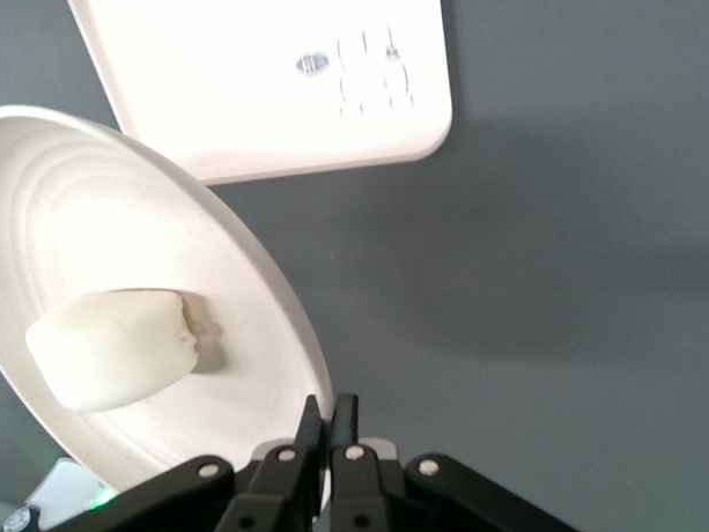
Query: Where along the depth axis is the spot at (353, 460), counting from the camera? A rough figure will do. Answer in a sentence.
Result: The spot at (353, 460) lies at roughly 12 cm from the camera.
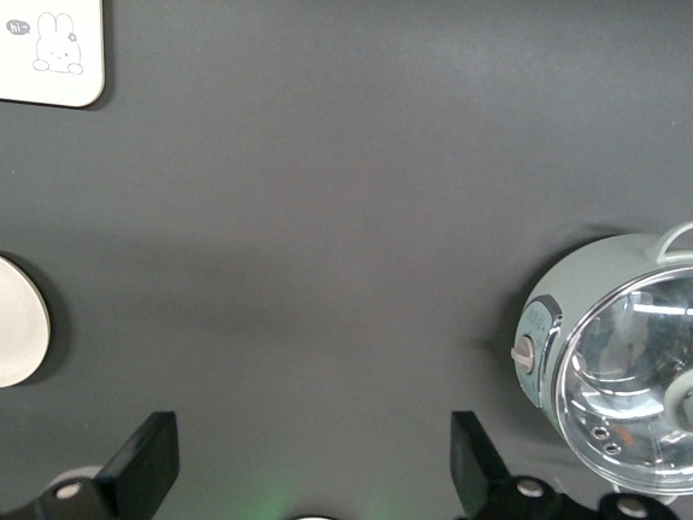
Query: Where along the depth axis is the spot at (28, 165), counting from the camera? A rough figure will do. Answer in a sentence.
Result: The spot at (28, 165) lies at roughly 56 cm from the camera.
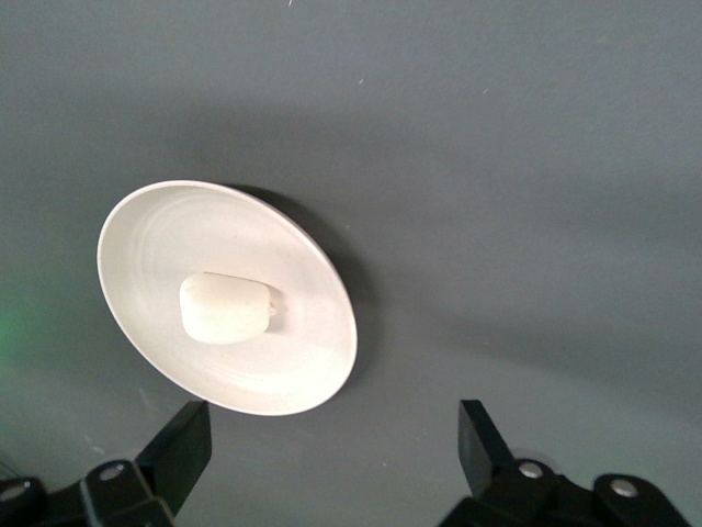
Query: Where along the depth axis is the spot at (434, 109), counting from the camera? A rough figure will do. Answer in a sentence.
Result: The spot at (434, 109) lies at roughly 22 cm from the camera.
